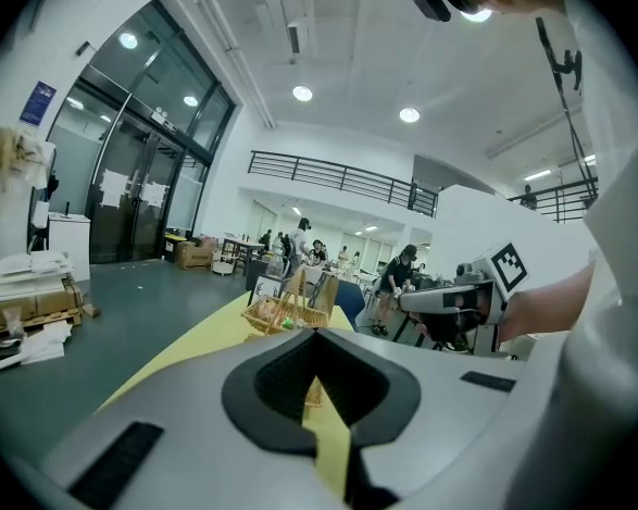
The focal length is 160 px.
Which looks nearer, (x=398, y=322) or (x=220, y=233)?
(x=398, y=322)

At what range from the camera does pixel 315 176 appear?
4.719 metres

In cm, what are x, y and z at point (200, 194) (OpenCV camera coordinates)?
(-300.6, -155.0, 345.4)

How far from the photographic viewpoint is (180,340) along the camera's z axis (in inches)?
15.61

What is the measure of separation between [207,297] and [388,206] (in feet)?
16.107

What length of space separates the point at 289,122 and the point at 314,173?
2.073 metres

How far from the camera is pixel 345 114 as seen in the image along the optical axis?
392.3 cm

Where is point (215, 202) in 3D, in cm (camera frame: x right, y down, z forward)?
(-271.7, -137.8, 376.3)

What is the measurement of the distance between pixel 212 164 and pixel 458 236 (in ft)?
21.510

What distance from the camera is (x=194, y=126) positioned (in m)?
2.491

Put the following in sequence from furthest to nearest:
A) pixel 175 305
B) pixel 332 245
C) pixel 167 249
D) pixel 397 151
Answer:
pixel 332 245, pixel 397 151, pixel 167 249, pixel 175 305

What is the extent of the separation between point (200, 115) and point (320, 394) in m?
4.909

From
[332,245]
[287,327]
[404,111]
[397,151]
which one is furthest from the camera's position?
[332,245]

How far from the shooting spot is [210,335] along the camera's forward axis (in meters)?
0.484

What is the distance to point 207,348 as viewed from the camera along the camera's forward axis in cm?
41.9

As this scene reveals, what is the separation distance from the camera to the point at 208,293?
2250mm

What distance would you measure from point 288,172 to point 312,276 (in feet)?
11.124

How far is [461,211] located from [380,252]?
3248mm

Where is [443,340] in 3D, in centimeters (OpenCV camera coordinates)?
(19.2, 13.2, 20.4)

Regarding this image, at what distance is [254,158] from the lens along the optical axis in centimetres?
471.3

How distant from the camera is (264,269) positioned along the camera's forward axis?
1.698m
